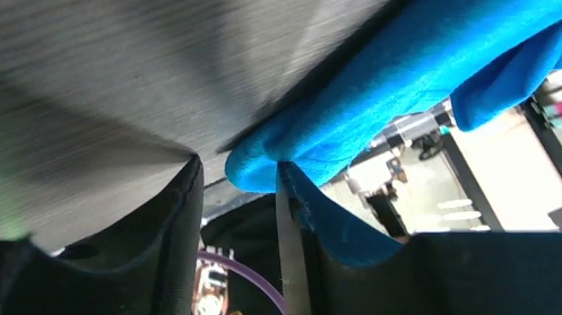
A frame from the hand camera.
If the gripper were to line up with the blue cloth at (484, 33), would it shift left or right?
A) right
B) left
A)
